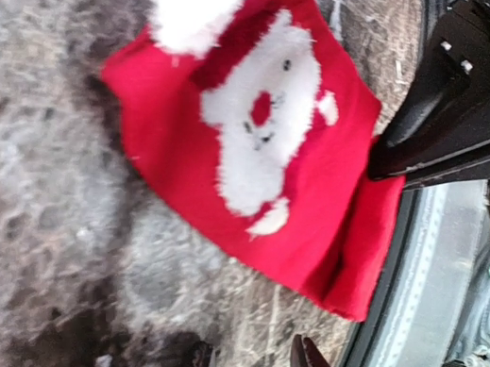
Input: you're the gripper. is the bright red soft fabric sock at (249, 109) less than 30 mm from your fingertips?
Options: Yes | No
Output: No
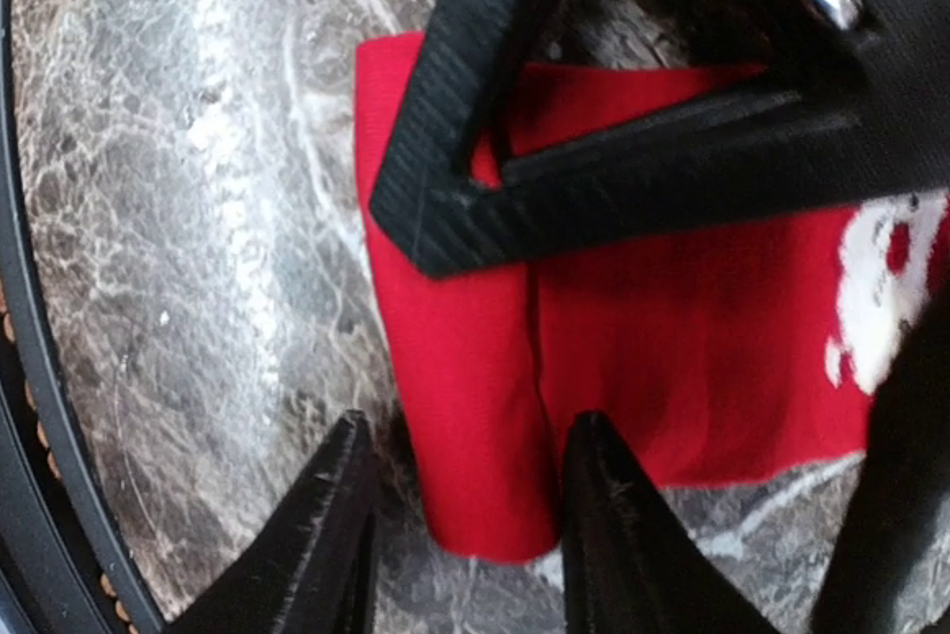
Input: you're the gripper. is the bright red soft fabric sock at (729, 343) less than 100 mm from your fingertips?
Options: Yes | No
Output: Yes
